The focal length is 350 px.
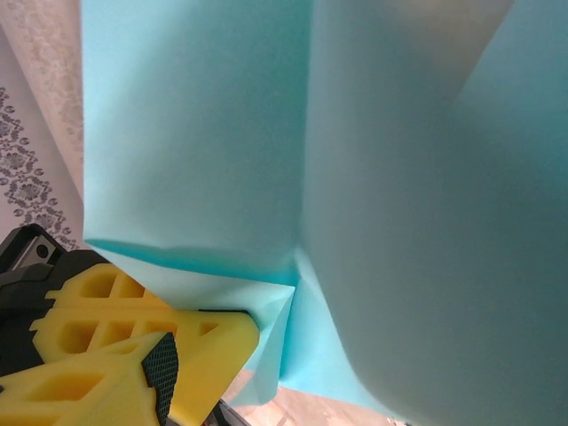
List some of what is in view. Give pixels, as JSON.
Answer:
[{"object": "cyan paper", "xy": [337, 160]}]

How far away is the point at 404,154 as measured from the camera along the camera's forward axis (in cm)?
8.6

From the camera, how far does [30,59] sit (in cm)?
48.3

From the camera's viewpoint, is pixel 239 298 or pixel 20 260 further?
pixel 20 260

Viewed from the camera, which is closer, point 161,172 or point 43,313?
point 161,172

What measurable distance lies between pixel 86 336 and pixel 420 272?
10.1 centimetres

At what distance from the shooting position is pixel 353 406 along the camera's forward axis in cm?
15.2

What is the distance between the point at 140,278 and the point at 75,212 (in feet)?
2.190

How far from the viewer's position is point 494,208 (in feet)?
0.243

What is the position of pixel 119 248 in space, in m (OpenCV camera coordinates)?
(-0.042, 0.008, 0.089)

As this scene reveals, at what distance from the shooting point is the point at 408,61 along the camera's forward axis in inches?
3.01

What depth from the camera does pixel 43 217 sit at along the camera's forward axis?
2.089 ft

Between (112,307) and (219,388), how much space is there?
0.043 m

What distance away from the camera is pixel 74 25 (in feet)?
0.855

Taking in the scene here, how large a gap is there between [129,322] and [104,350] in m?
0.030

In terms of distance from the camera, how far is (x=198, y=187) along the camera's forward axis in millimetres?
82

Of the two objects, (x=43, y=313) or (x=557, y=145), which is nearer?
(x=557, y=145)

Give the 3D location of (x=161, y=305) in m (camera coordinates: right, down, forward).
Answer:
(-0.040, 0.029, 0.113)
